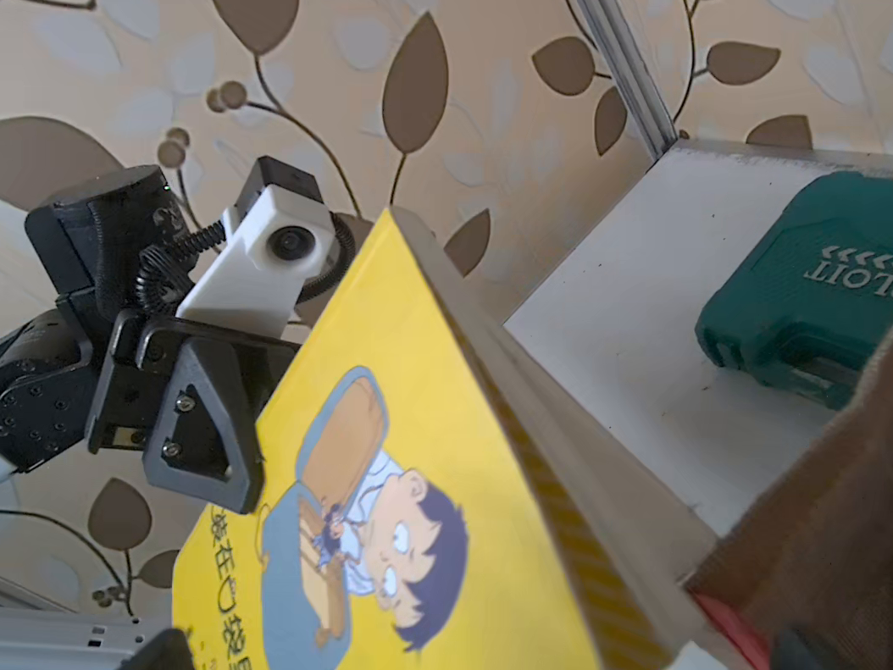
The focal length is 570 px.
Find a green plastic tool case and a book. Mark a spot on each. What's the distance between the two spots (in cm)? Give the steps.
Green plastic tool case: at (798, 319), depth ≈ 43.3 cm
Book: at (425, 616), depth ≈ 14.6 cm
Offset across the image ≈ 27.3 cm
Depth offset = 43.3 - 14.6 = 28.7 cm
Straight-line distance = √(offset across the image² + depth offset²) = √(27.3² + 28.7²) = 39.6 cm
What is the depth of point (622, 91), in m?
0.81
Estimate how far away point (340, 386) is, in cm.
19.2
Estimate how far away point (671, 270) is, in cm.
63.9
